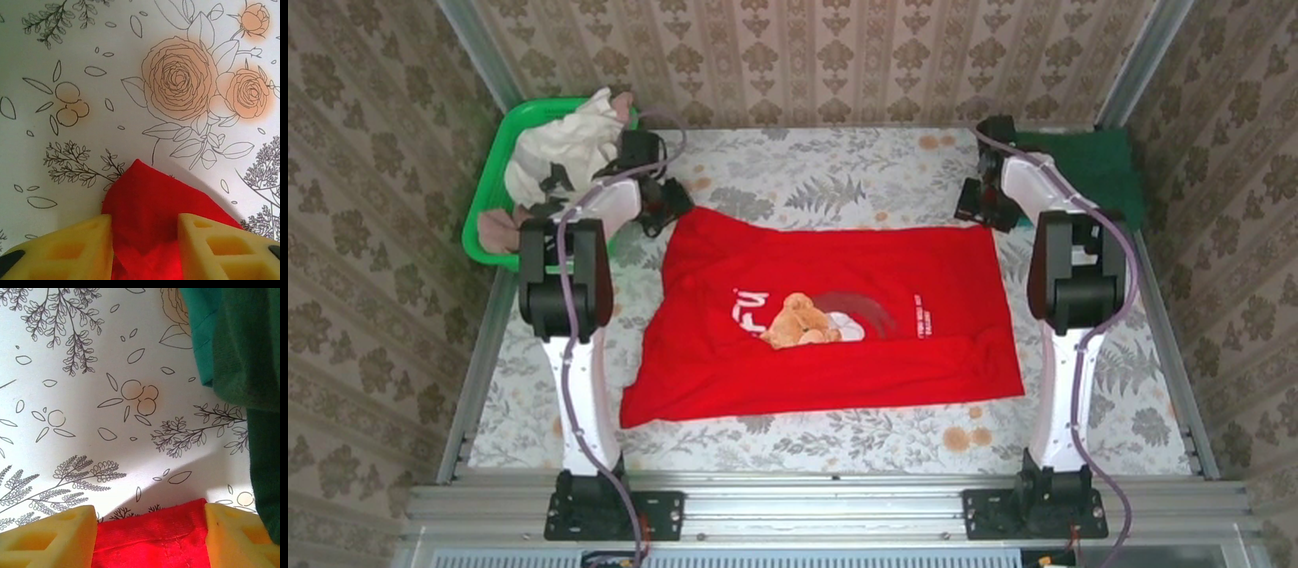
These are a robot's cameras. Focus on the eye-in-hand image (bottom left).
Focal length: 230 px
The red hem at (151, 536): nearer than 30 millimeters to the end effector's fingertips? yes
